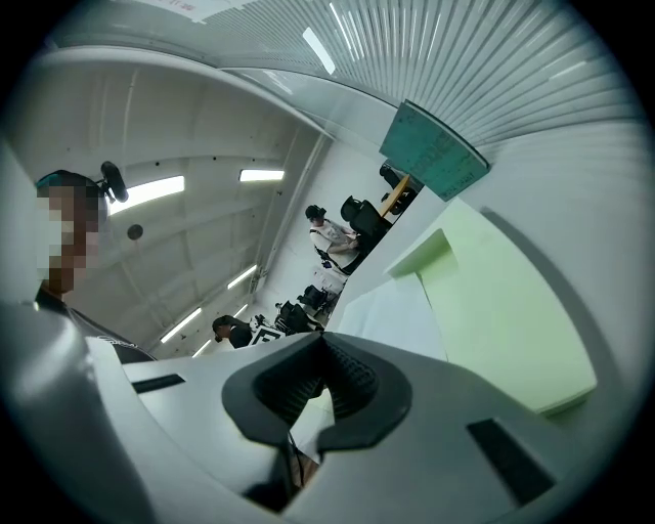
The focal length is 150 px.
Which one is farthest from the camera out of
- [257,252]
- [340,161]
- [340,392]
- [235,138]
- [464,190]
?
[257,252]

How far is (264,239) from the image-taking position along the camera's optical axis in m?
5.145

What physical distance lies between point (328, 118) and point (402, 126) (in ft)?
5.575

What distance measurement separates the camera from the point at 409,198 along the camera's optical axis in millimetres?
2450

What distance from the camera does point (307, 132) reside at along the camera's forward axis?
10.272 feet

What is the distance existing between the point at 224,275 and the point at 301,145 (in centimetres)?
470.5

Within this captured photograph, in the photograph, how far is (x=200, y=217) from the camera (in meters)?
2.765

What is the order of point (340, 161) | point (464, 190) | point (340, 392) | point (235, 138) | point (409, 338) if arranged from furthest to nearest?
1. point (340, 161)
2. point (235, 138)
3. point (464, 190)
4. point (409, 338)
5. point (340, 392)

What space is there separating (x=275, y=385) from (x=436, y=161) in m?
0.470

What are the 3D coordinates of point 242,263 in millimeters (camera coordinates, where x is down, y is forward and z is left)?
(61, 5327, 3129)

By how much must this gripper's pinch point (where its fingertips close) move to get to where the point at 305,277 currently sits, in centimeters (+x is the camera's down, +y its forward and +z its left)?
(54.9, 564.4, 77.9)

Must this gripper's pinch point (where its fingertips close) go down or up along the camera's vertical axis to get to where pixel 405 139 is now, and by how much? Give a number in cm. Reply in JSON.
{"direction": "up", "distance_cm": 33.5}

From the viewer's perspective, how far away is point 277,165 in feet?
12.812

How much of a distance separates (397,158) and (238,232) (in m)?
4.910

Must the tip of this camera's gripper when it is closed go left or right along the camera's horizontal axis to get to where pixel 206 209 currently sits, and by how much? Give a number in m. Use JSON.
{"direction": "left", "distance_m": 2.621}

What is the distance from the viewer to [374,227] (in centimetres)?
153.2

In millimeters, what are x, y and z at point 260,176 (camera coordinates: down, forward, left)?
(-1617, 2581, 1246)

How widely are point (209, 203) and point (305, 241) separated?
3.090 m

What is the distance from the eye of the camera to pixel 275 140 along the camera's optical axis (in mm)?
3080

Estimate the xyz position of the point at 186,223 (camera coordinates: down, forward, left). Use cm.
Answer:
(-79.6, 251.8, 289.7)

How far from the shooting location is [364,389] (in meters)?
0.063

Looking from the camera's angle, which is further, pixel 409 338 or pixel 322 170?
pixel 322 170

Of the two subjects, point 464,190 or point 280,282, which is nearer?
point 464,190

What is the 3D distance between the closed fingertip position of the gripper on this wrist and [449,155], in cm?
42.6

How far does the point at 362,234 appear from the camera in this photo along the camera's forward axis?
4.992 feet

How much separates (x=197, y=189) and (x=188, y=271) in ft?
7.063

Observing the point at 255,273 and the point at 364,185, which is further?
the point at 255,273
